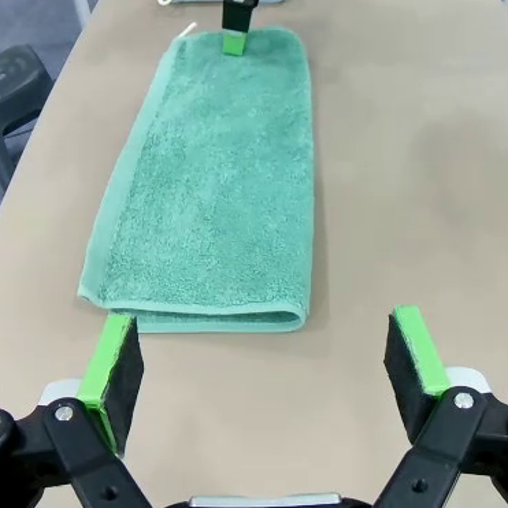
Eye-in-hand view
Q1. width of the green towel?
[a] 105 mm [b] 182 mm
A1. b

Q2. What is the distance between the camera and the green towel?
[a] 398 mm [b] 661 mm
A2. a

